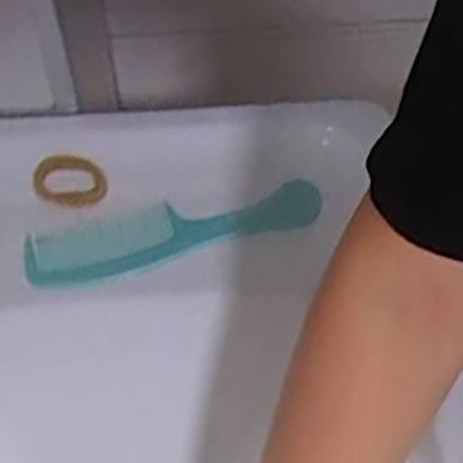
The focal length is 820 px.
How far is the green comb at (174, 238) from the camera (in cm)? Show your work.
Endpoints: (25, 267), (322, 194)
True size ≈ 22.6 cm
Size in pixels = √((322 - 25)² + (267 - 194)²) = 306 px
Distance from the camera = focal length · true size / size in pixels = 820 · 22.6 / 306 = 60.6 cm
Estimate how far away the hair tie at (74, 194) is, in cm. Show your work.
Endpoints: (32, 181), (107, 182)
True size ≈ 5.8 cm
Size in pixels = √((107 - 32)² + (182 - 181)²) = 75 px
Distance from the camera = focal length · true size / size in pixels = 820 · 5.8 / 75 = 63.4 cm
